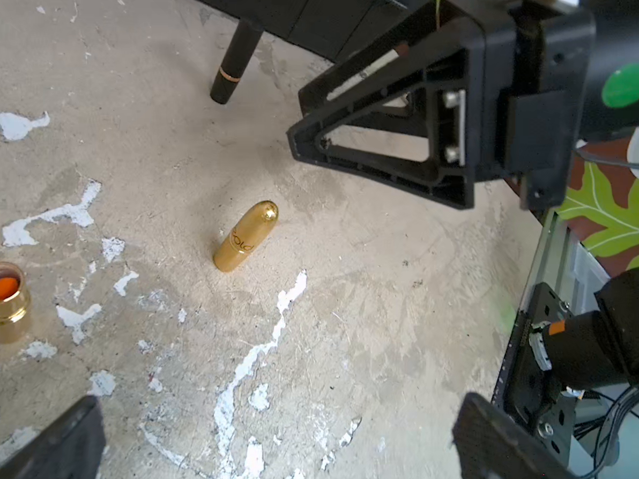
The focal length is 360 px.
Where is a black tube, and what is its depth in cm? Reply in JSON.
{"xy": [247, 32], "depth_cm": 28.4}
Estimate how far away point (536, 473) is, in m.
0.07
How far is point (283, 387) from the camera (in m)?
0.24
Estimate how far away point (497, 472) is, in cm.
8.0
